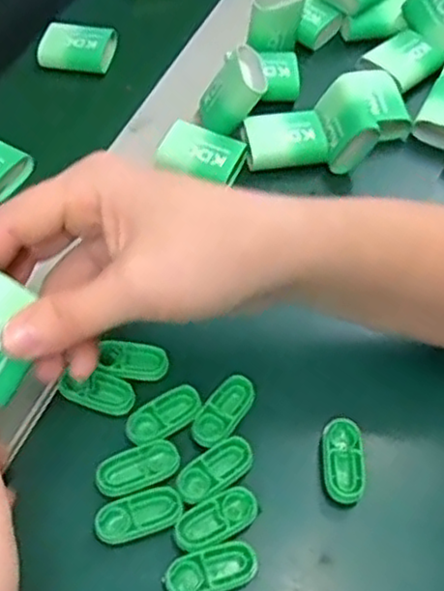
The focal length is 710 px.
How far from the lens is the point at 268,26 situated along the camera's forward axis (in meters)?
0.411

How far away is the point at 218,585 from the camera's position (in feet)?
0.863

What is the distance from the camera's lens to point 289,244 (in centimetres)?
24.9

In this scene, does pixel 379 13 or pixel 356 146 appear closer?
pixel 356 146

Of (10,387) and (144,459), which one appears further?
(144,459)

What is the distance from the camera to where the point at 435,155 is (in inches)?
15.91

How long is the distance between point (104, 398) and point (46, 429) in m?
0.028

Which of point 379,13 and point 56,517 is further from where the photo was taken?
point 379,13

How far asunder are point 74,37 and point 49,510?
0.957ft

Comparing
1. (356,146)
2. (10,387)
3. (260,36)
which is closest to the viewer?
(10,387)

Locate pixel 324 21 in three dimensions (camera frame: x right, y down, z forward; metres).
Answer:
(0.063, -0.170, 0.443)

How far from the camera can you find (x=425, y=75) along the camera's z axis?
0.421 metres

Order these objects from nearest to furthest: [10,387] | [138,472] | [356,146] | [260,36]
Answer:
[10,387] < [138,472] < [356,146] < [260,36]

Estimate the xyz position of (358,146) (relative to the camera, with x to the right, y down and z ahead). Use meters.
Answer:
(0.071, -0.078, 0.375)

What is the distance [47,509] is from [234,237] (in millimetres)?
134

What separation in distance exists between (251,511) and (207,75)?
0.954 feet

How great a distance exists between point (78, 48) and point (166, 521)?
0.971 ft

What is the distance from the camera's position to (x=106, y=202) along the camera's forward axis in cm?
24.8

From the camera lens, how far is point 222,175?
1.200 feet

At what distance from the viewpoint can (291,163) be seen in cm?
38.1

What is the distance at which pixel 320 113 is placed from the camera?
0.395 meters

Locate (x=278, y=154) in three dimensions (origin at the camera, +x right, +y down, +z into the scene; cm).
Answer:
(3.0, -7.6, 38.0)

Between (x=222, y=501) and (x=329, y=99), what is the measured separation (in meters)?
0.227
